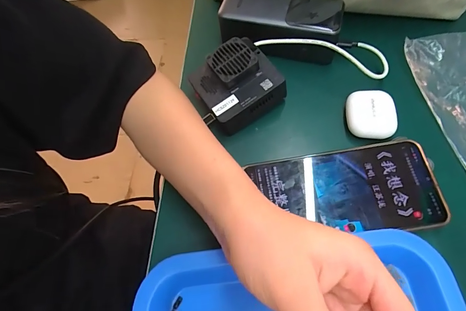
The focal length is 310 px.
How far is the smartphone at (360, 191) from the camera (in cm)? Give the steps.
Edge pixels: (266, 196), (432, 169)
Physical span across the view ≈ 14.4 cm
Span in the image = sqrt((432 - 266)^2 + (196 - 169)^2) = 168 px
Distance from the camera = focal length * physical span / span in the image = 310 * 14.4 / 168 = 26.6 cm
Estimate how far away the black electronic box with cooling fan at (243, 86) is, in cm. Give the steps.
Edge pixels: (214, 51), (261, 116)
Physical span across the view ≈ 8.1 cm
Span in the image = sqrt((261 - 214)^2 + (116 - 51)^2) = 80 px
Distance from the camera = focal length * physical span / span in the image = 310 * 8.1 / 80 = 31.4 cm
